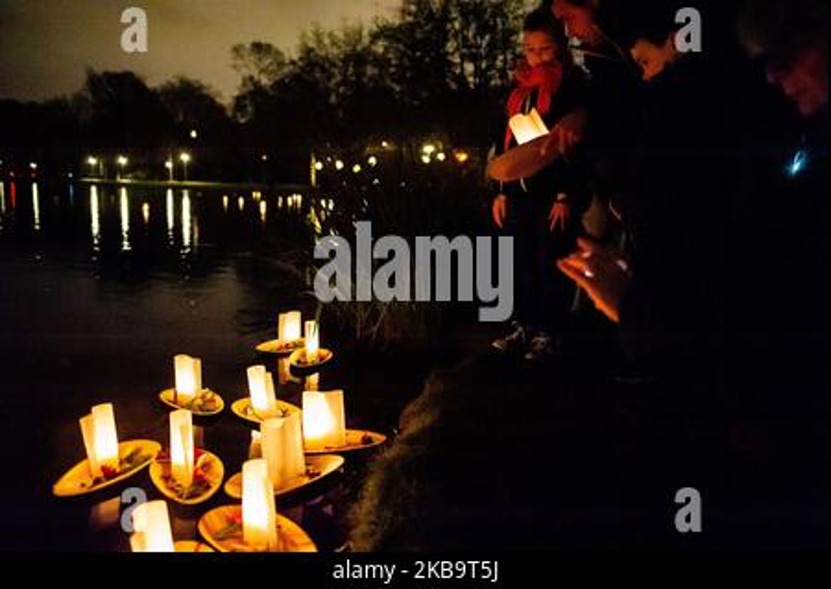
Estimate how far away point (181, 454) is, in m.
3.283
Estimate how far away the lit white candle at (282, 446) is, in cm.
319.1
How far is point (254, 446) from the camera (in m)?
3.846
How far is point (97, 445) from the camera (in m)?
3.414
